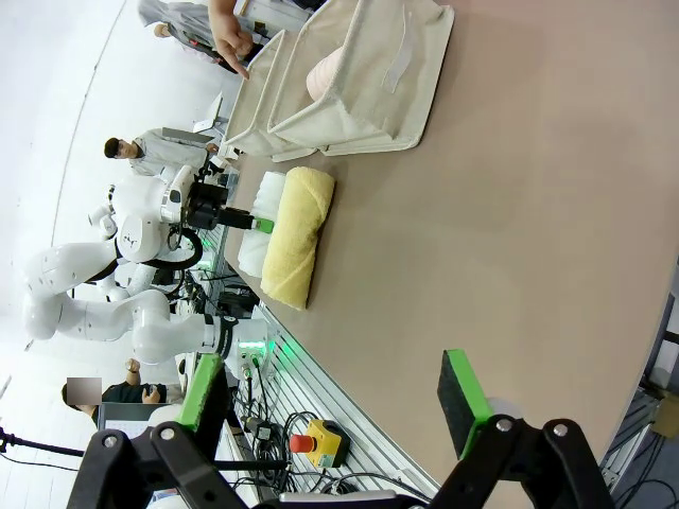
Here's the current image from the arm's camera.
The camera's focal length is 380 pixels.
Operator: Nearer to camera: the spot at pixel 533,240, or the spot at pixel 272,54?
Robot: The spot at pixel 533,240.
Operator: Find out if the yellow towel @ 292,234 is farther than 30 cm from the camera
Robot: Yes.
